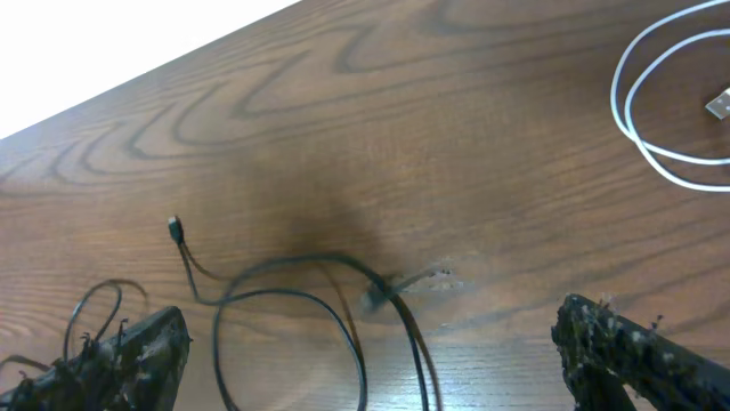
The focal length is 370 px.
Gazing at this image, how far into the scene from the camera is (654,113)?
24.2 centimetres

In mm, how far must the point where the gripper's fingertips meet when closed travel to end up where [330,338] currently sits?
244

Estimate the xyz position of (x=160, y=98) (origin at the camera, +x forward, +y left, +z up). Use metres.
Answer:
(0.482, 0.264, 0.138)

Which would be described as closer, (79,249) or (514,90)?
(514,90)

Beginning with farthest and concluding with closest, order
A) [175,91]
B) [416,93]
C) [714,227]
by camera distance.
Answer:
[175,91] → [416,93] → [714,227]

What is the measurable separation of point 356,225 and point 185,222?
222 millimetres

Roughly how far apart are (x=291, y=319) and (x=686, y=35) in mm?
368

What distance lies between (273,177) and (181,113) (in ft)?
0.581

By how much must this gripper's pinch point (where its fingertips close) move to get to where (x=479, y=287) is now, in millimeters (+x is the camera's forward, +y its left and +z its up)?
(180, -88, -27)

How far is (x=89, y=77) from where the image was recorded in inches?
20.16

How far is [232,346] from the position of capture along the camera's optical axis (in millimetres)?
369

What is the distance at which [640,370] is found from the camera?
6.7 cm

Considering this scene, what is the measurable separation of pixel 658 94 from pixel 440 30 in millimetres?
168

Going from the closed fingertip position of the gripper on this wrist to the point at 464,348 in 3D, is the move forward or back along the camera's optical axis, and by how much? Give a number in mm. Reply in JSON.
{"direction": "forward", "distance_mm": 178}

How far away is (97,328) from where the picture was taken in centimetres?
47.0

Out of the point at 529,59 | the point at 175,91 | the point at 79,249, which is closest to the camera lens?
the point at 529,59

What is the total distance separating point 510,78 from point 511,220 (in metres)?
0.112

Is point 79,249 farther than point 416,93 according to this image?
Yes

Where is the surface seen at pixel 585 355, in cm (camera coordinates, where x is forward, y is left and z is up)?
(8.3, -5.1, -3.4)

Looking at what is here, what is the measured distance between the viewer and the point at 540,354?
251 mm

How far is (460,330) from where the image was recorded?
0.276m

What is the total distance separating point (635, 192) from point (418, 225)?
0.150m

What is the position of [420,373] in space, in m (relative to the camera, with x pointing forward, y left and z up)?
(0.284, -0.045, -0.131)

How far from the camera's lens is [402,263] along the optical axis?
0.998 ft

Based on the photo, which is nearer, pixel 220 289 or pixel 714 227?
pixel 714 227

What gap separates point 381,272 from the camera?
1.021ft

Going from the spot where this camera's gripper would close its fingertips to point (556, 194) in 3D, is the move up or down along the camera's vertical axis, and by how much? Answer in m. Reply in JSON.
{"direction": "up", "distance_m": 0.041}
